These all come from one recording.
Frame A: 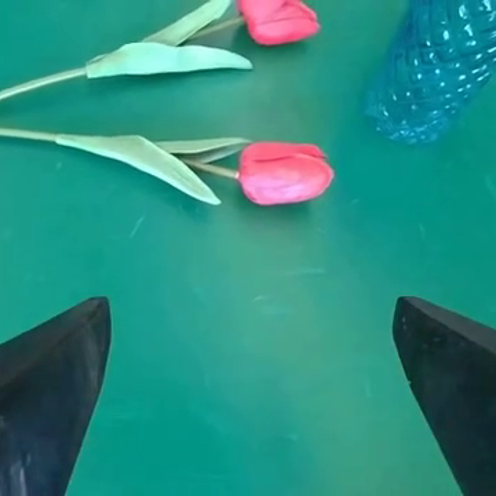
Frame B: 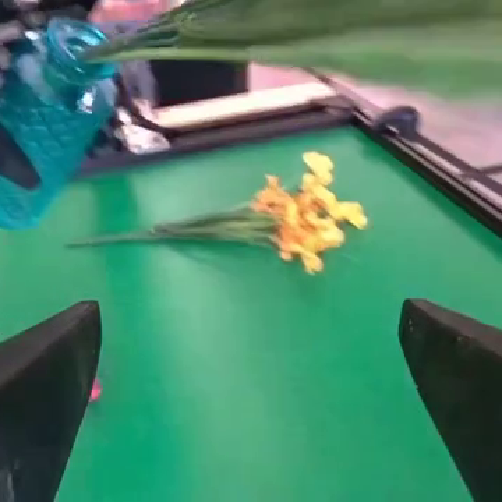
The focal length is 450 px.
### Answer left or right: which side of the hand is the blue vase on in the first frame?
Right

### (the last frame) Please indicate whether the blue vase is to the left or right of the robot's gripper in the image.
Left

